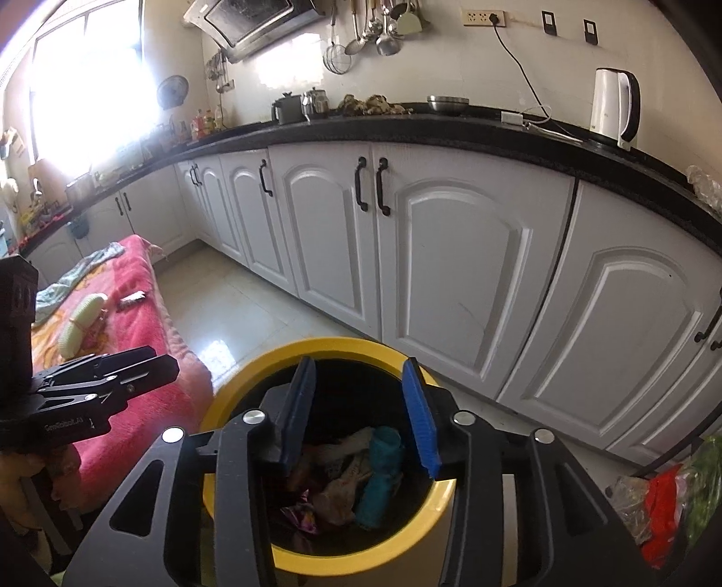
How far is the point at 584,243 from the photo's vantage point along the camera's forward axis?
0.327 meters

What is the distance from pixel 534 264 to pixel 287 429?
1.578 feet

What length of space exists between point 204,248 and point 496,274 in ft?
6.403

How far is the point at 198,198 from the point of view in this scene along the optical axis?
4.406 ft

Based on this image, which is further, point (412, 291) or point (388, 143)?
point (412, 291)

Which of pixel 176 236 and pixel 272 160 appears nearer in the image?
pixel 272 160

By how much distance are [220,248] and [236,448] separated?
1647 mm

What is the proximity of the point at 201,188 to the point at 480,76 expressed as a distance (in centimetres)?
140.0

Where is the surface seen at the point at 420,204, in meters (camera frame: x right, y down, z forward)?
(0.120, -0.181, 0.511)

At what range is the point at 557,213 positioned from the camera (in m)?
0.339

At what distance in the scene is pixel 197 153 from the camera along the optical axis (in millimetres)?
1038

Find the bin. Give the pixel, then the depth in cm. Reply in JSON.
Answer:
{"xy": [253, 375], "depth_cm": 31.0}

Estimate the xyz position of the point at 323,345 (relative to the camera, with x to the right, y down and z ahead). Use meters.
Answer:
(-0.043, 0.060, 0.339)

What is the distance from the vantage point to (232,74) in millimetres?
1373

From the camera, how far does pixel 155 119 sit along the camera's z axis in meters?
1.421

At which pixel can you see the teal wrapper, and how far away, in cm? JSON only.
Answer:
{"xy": [381, 474], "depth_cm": 35.2}

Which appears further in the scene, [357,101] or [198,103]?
[198,103]

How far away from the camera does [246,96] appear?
1424mm

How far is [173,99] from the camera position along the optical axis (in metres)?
1.447
